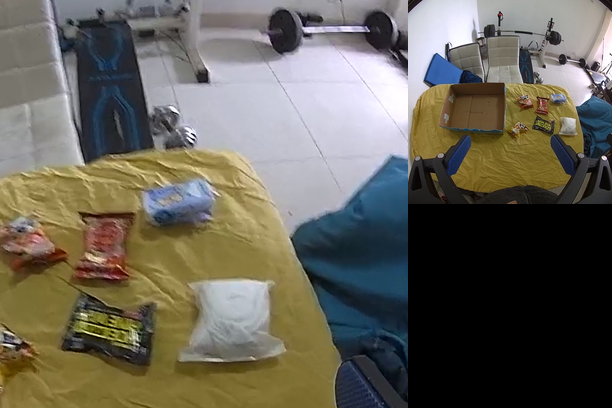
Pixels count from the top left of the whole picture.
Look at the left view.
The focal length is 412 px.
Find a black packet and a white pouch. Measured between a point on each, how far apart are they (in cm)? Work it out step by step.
Black packet: at (108, 329), depth: about 50.9 cm
White pouch: at (232, 322), depth: about 47.5 cm
Offset in the image plane: about 15.2 cm
Depth offset = 50.9 - 47.5 = 3.4 cm
Straight-line distance = sqrt(offset in the image plane^2 + depth offset^2) = sqrt(15.2^2 + 3.4^2) = 15.6 cm
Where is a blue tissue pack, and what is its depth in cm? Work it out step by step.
Location: (177, 203)
Edge pixels: (145, 213), (216, 197)
Span in pixels = sqrt((216 - 145)^2 + (213 - 197)^2) = 73 px
Physical span: about 10.3 cm
Depth = focal length * physical span / span in pixels = 412 * 10.3 / 73 = 58.1 cm
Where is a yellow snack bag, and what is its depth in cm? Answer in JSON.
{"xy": [10, 349], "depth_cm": 47.0}
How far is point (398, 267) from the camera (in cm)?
61.6
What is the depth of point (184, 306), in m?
0.54
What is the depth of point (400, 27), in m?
2.33
